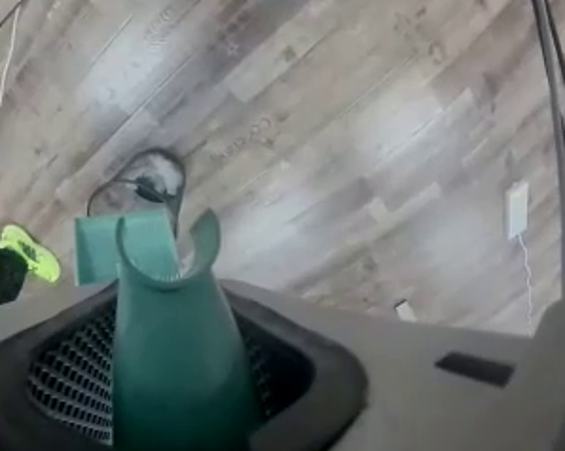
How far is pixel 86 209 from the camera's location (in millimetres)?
849

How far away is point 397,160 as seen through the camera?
91.6 cm

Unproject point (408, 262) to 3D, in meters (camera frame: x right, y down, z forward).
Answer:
(0.480, 0.150, 1.181)

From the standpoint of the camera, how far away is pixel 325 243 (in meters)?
1.058

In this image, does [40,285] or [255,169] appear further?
[40,285]

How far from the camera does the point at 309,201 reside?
0.950 metres

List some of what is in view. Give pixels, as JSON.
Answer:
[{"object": "slim handle", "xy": [173, 378]}]

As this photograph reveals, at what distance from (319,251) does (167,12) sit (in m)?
0.902

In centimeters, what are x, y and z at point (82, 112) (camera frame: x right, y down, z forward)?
(-57.6, -31.8, 65.4)

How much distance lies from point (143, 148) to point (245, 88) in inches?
14.00

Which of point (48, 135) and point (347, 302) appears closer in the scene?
point (48, 135)

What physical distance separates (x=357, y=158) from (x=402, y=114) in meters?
0.182

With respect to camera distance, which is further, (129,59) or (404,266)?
(404,266)

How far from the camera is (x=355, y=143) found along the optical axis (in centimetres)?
86.0

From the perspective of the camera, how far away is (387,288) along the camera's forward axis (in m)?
1.252

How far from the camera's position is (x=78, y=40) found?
1.743ft

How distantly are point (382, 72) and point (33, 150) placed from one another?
113.2 centimetres

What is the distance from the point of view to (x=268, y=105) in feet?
2.463
